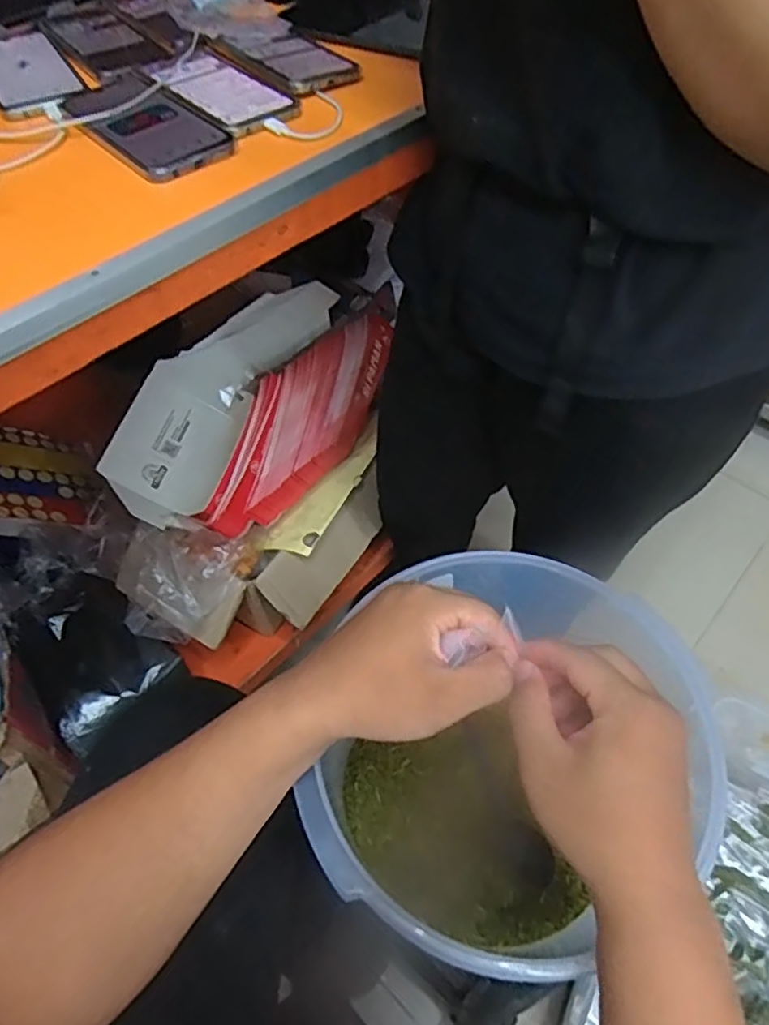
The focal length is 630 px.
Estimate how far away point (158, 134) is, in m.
0.524
